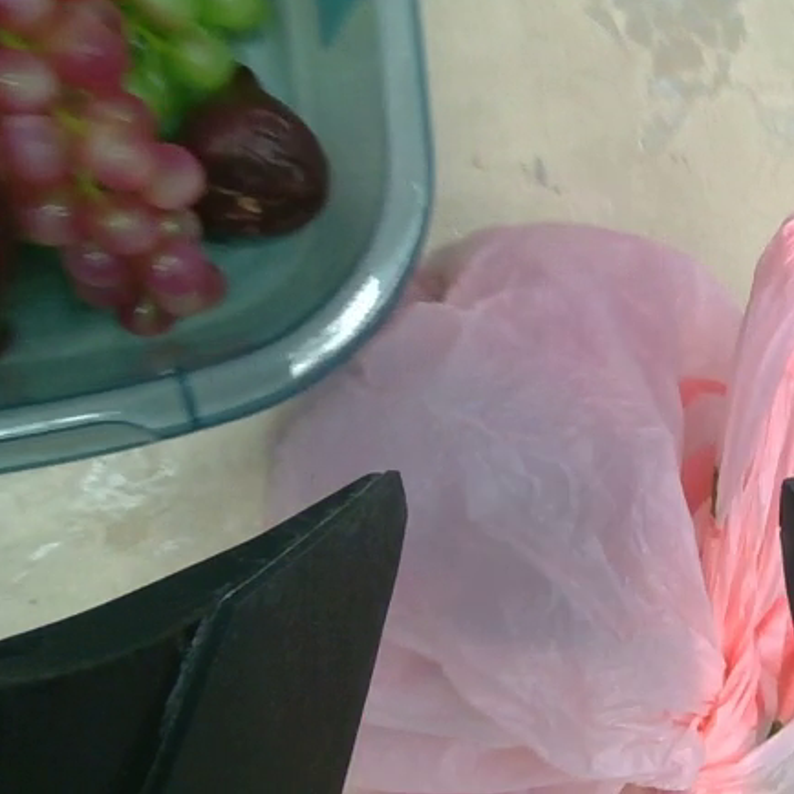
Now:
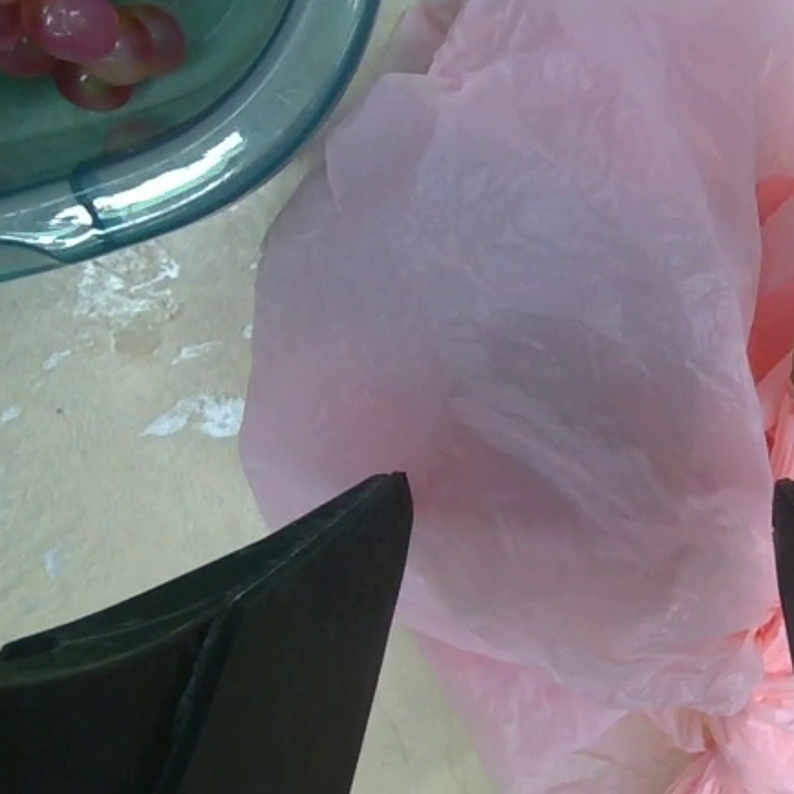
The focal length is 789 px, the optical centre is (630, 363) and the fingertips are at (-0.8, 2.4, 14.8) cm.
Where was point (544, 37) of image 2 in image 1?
[532, 278]
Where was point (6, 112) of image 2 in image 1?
[55, 337]
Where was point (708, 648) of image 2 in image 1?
[666, 723]
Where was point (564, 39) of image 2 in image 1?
[546, 279]
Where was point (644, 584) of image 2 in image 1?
[616, 659]
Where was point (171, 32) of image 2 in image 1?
[219, 280]
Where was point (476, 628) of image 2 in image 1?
[476, 704]
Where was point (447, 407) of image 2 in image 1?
[464, 518]
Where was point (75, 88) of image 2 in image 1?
[132, 319]
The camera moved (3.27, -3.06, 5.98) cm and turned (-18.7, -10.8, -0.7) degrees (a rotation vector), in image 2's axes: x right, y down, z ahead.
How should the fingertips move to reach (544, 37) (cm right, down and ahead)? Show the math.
In image 1: (532, 278)
Lens distortion: small
Without the rotation = (532, 278) rotated by (18.7, 10.8, 0.7) degrees = (683, -2)
Parallax in x = 683 - 544 = 139 px
Pixels from centre = 683 - 630 = 53 px
Depth = (focal length * move right - pixels from centre * move ahead) / parallax = (789 * 3.27 - 53 * 5.98) / 139 = (2580.03 - 316.94) / 139 = 2263.09 / 139 = 16.3 cm
Right of the camera = (x - centre x) * depth / focal length = (544 - 630) * 16.3 / 789 = -1.8 cm
Down from the camera = (y - centre y) * depth / focal length = (37 - 363) * 16.3 / 789 = -6.7 cm
From the fingertips = (right, down, depth) - fingertips = (-1.8, -6.7, 16.3) - (-0.8, 2.4, 14.8) = (-1.0, -9.1, 1.5) cm
Between the fingers? no
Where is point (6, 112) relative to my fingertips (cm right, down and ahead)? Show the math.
In image 1: (55, 337)
Lens distortion: small
Without the rotation = (55, 337) rotated by (18.7, 10.8, 0.7) degrees = (232, 78)
Parallax in x = 232 - 6 = 226 px
Pixels from centre = 232 - 630 = -398 px
Depth = (focal length * move right - pixels from centre * move ahead) / parallax = (789 * 3.27 - (-398) * 5.98) / 226 = (2580.03 - (-2380.04)) / 226 = 4960.07 / 226 = 21.9 cm
Right of the camera: about -17.6 cm
Down from the camera: about -7.1 cm
From the fingertips = (right, down, depth) - fingertips = (-17.6, -7.1, 21.9) - (-0.8, 2.4, 14.8) = (-16.8, -9.5, 7.1) cm
Between the fingers? no
